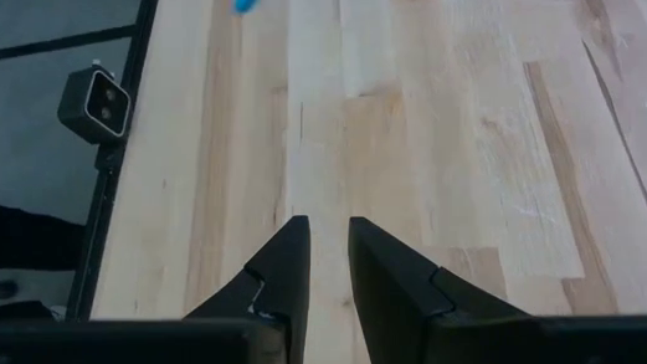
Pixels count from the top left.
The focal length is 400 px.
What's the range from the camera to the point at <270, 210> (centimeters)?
It's roughly 28.6 cm from the lens.
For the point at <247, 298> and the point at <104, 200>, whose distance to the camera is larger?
the point at <104, 200>
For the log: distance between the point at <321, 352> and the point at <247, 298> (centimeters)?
Somewhere around 19.8 cm.
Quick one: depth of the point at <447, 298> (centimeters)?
About 6.6 cm.
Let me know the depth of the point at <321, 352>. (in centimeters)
Looks like 24.4 cm.
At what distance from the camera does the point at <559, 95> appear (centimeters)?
I'd say 28.6 cm.
